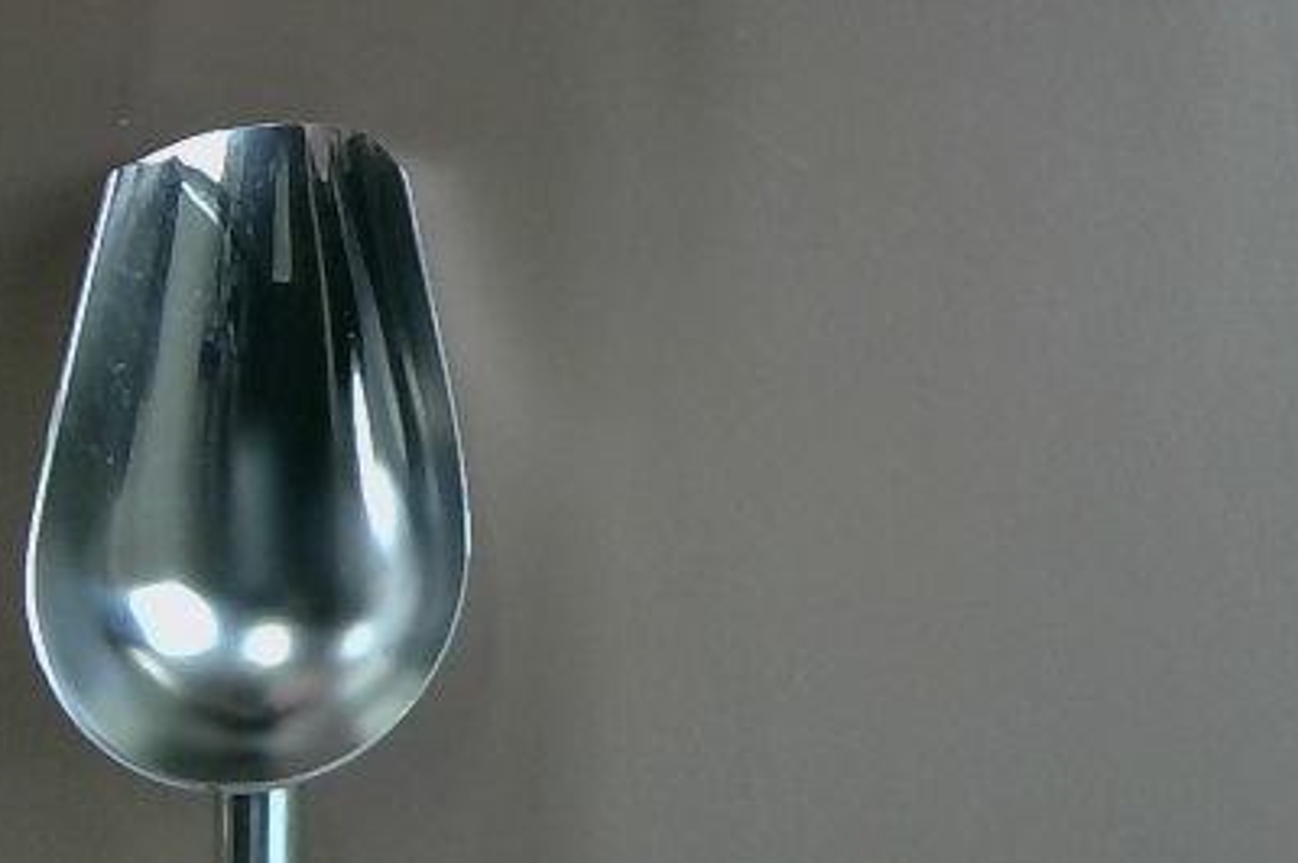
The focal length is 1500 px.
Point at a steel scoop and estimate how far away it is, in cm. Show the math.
Position in the image: (251, 465)
Edge pixels: (29, 528), (461, 600)
Apparent size = √((461 - 29)² + (600 - 528)²) = 438 px
True size ≈ 9.6 cm
Depth = focal length · true size / apparent size = 1500 · 9.6 / 438 = 32.9 cm
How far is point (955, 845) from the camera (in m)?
0.358
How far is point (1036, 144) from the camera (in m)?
0.355
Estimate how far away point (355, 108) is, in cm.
35.9
